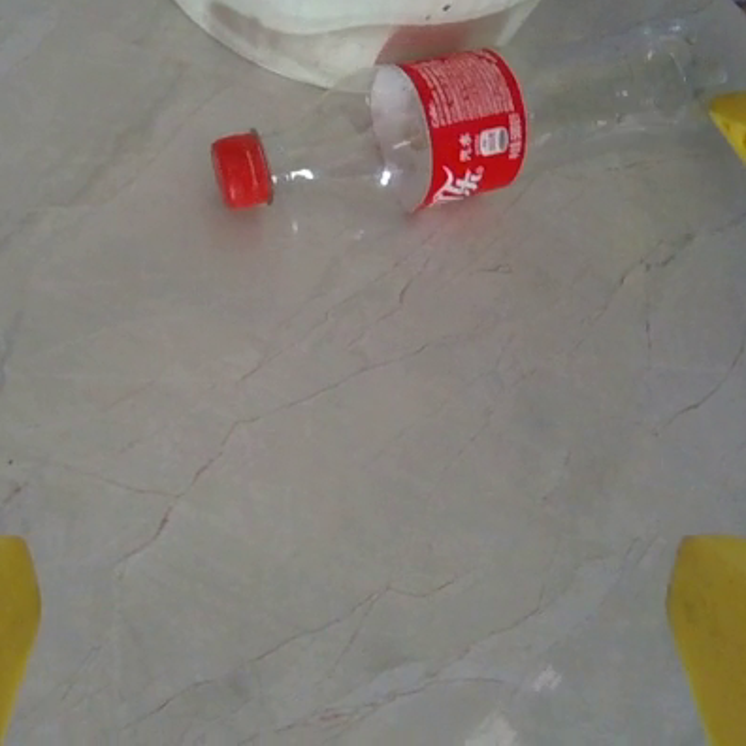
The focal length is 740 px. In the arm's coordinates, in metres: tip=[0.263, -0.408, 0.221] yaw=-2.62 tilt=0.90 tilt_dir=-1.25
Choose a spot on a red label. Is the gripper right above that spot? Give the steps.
Red label: at (453, 129)
Spot straight below the gripper: (216, 609)
Offset right in the picture ≈ 0.079 m
Offset up in the picture ≈ 0.182 m
Picture right, in the arm's axes = (cos(yaw), sin(yaw)) = (cos(-2.62), sin(-2.62)) = (-0.867, -0.498)
Picture up, in the arm's axes = (-sin(yaw), cos(yaw)) = (0.498, -0.867)
Move = offset right * picture right + offset up * picture up = 0.079 * (-0.867, -0.498) + 0.182 * (0.498, -0.867) = (0.022, -0.197) m
Target = tip + move = (0.263, -0.408) + (0.022, -0.197) = (0.285, -0.605) m
Distance to move = sqrt(0.022^2 + (-0.197)^2) = 0.198 m
Lined up (within 0.02 m)? 0.198 >= 0.02, so no
